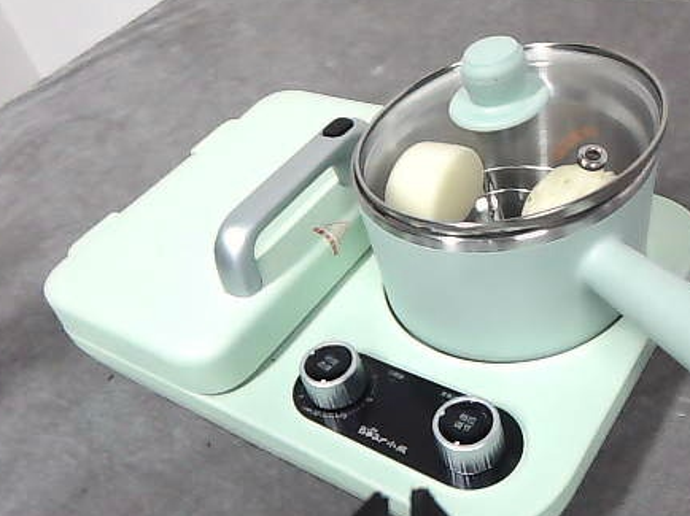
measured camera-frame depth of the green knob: 327 mm
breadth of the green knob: 42 mm
